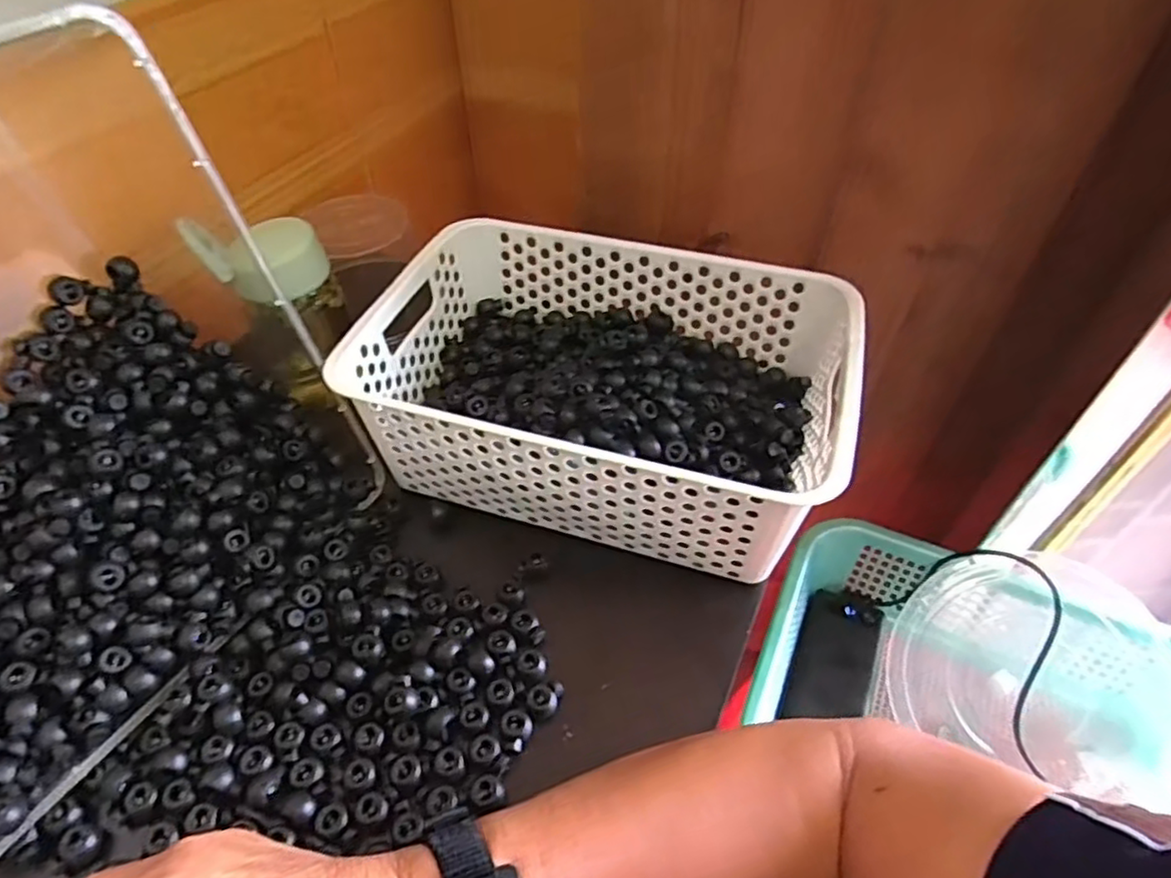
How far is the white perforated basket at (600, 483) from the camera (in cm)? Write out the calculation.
Edge pixels: (329, 354), (858, 447)
True size ≈ 37.2 cm
Size in pixels = √((858 − 329)² + (447 − 354)²) = 537 px
Focal length ≈ 660 px
Depth = focal length × true size / size in pixels = 660 × 37.2 / 537 = 45.7 cm
